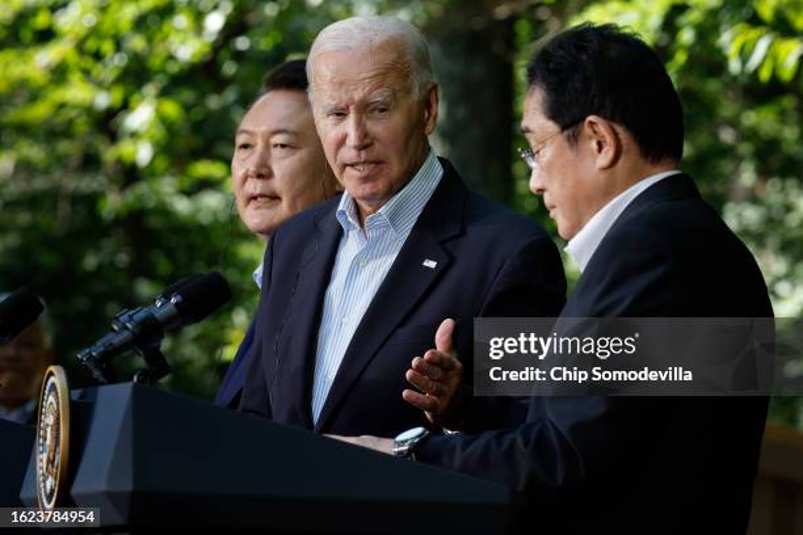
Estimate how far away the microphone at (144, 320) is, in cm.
621.9
